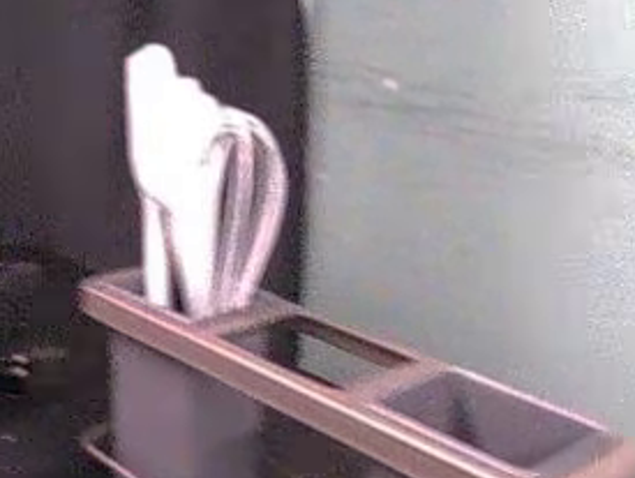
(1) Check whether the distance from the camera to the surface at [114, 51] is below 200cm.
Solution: yes
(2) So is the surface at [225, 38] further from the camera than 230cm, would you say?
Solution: no
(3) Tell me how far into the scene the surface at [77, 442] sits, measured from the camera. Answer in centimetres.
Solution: About 57cm from the camera.
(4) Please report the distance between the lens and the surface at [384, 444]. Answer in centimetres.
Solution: Somewhere near 29cm.
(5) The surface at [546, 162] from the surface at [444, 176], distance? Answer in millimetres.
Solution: roughly 110mm
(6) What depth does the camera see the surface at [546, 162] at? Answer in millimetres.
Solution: It's 878mm away.
